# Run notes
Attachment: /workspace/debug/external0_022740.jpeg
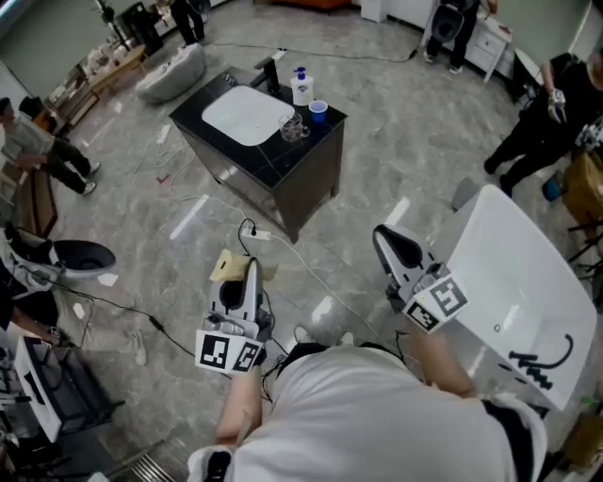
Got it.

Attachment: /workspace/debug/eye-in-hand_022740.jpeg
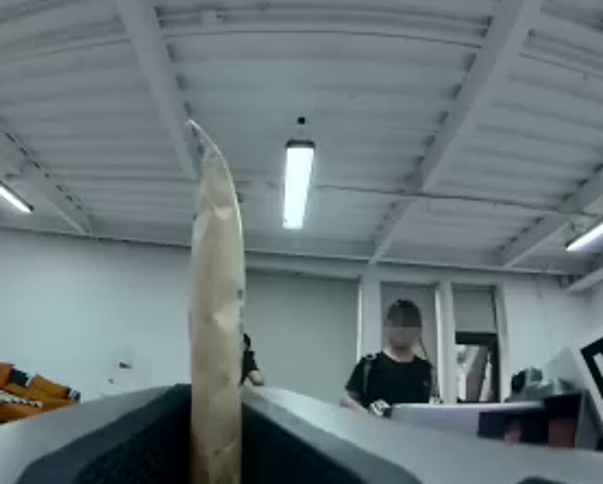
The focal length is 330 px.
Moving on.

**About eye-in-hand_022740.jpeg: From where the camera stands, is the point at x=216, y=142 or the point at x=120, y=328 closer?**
The point at x=216, y=142 is the nearer one.

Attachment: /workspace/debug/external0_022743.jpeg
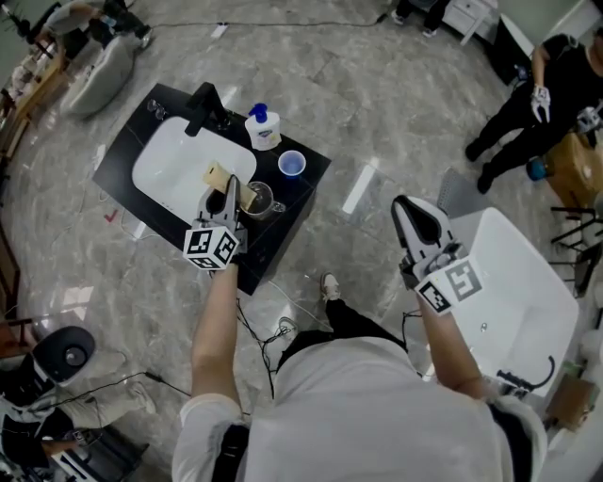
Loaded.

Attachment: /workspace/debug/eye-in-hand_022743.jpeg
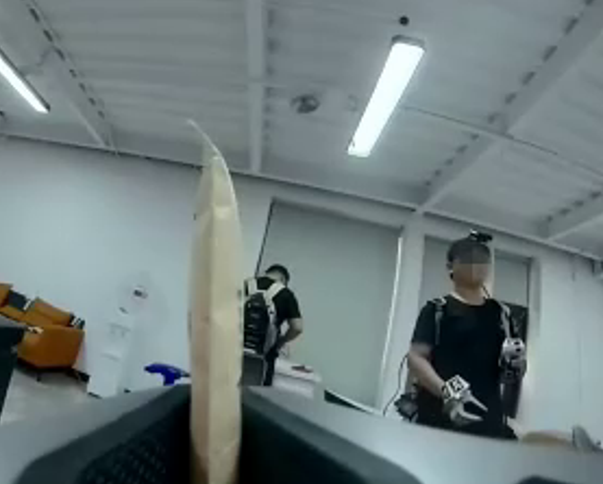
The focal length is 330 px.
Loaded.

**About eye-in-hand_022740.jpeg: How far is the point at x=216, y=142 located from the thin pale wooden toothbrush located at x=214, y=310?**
Around 2.65 meters.

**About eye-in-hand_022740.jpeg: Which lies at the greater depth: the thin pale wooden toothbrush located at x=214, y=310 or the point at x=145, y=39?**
That's the point at x=145, y=39.

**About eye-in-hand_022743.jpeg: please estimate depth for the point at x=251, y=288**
2.48 meters from the camera.

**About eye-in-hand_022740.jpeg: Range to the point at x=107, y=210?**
I'd estimate 3.66 meters.

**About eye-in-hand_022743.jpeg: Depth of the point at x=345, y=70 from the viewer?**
Approximately 2.30 meters.

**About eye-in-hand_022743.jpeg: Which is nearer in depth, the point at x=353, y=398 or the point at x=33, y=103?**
the point at x=33, y=103

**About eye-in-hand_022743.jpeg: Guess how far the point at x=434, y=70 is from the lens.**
I'd estimate 2.18 meters.

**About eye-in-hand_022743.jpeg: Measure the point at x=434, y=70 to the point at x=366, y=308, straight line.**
They're about 2.47 meters apart.

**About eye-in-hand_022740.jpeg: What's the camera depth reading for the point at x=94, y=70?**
I'd estimate 1.76 meters.

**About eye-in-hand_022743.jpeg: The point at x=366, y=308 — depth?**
Depth: 3.74 meters.

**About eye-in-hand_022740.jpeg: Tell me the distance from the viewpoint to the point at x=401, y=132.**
Somewhere near 2.41 meters.

